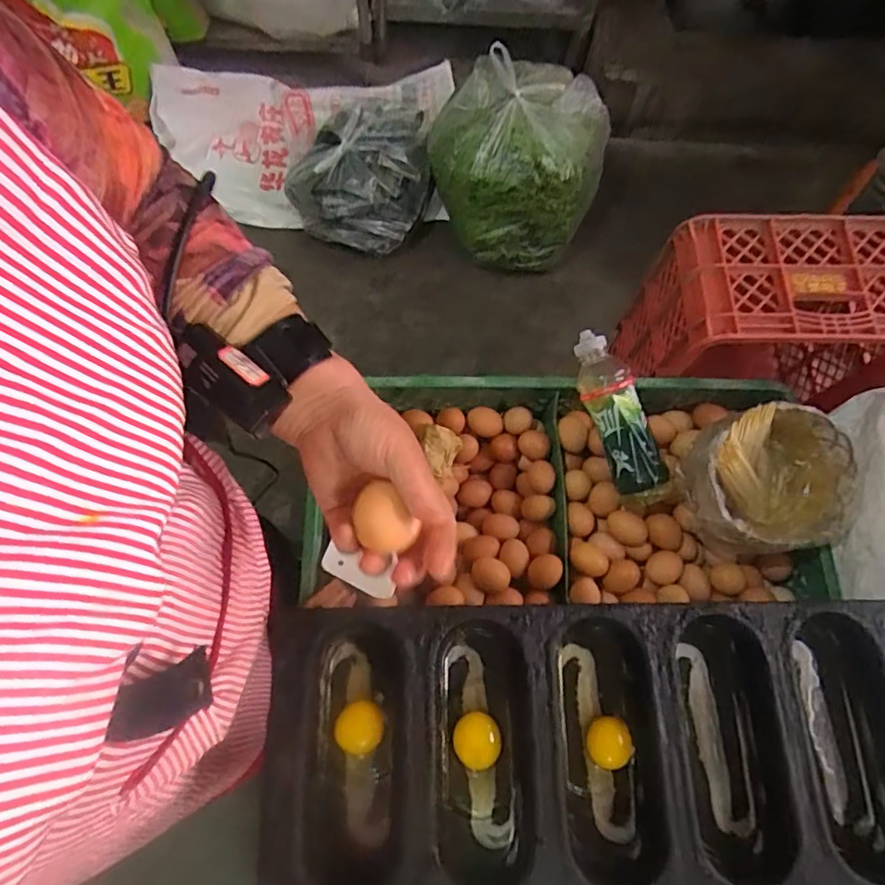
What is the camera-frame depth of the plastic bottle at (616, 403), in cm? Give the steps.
Opposite edges: (584, 330), (648, 497)
Actual size parallel to the image plane ~ 23.0 cm
Apparent size = sqrt((648 - 584)**2 + (497 - 330)**2) = 179 px
Focal length ~ 570 px
Depth = focal length * actual size / apparent size = 570 * 23.0 / 179 = 73.2 cm
